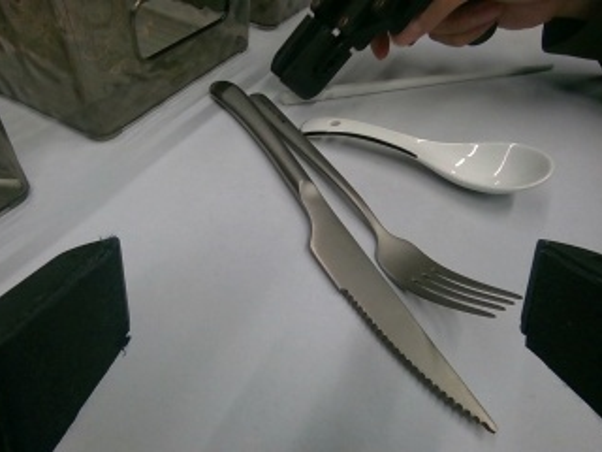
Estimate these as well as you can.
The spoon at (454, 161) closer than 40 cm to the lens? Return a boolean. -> True
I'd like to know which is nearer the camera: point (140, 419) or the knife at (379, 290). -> Point (140, 419)
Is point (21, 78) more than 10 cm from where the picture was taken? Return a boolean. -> True
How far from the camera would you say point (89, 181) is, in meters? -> 0.198 m
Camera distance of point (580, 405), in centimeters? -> 15.3 cm
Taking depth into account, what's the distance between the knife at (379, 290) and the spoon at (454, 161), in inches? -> 3.9 in
